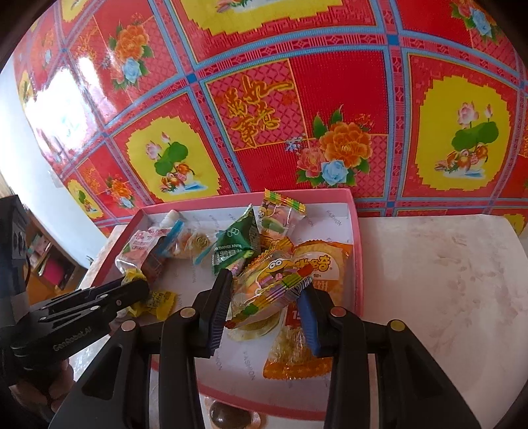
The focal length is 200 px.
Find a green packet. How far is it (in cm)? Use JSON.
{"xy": [237, 243], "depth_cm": 15.1}
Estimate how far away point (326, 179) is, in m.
0.167
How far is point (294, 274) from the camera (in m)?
0.092
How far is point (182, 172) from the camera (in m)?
0.198
